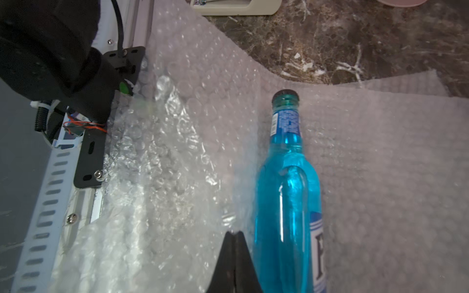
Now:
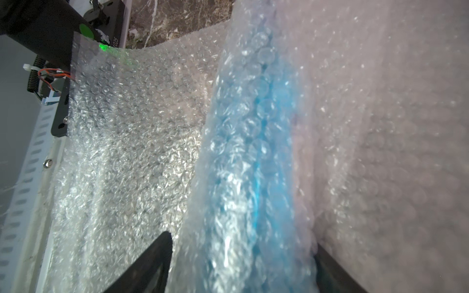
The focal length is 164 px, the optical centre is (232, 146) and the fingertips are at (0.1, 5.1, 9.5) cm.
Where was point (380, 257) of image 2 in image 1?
out of view
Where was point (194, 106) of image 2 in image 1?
[225, 169]
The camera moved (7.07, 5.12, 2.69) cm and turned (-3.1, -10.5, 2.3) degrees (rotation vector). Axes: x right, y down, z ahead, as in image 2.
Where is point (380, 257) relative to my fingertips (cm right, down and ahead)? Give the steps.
Same point in image 1: out of view, so can't triangulate
Estimated depth ~ 9.3 cm
Right of the camera ~ 8.4 cm
Down from the camera ~ 5.9 cm
From the fingertips = (right, down, depth) - fingertips = (8.4, 5.9, 9.3) - (0.1, 5.1, 9.5) = (8.3, 0.8, -0.2) cm
Between the fingers? no
